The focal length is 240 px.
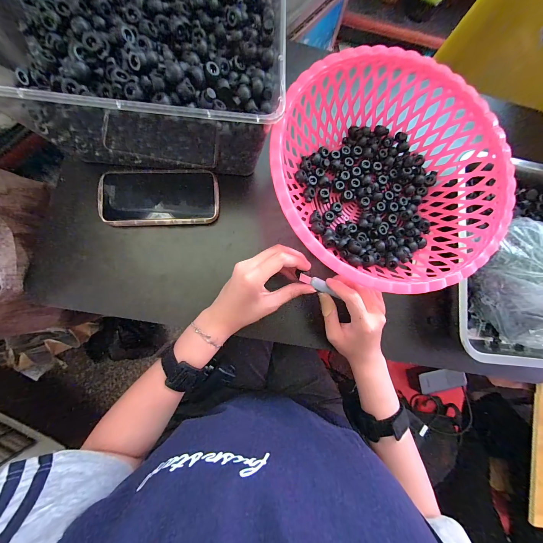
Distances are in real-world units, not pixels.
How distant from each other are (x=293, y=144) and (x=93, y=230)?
0.986 ft

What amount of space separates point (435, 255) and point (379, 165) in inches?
6.23

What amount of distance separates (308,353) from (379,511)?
0.310 m

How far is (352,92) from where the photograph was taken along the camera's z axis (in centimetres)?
34.3

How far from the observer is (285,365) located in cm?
49.6

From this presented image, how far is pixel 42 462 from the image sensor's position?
0.744 ft

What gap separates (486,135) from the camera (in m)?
0.318

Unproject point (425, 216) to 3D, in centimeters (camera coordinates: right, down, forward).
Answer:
(24.0, -8.6, 37.5)

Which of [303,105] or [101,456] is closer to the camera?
[101,456]

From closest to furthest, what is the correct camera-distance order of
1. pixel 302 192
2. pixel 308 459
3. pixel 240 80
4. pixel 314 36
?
pixel 308 459
pixel 240 80
pixel 302 192
pixel 314 36

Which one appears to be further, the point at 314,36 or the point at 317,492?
the point at 314,36

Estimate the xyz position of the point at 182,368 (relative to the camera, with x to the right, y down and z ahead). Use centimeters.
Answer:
(-10.9, 11.9, 29.4)

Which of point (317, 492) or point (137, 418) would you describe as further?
point (137, 418)

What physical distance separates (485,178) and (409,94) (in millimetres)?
159

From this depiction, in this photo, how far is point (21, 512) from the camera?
18.9 centimetres

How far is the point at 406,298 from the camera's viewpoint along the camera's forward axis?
1.297ft

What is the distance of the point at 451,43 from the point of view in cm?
84.7

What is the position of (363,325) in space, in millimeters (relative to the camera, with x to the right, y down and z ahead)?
(104, 62, 272)

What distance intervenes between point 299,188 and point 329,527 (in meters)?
0.352

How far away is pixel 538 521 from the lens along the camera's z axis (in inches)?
23.76

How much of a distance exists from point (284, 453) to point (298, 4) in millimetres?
1353

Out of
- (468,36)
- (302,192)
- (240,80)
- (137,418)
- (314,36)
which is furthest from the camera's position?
(314,36)

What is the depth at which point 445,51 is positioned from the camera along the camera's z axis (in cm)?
87.6
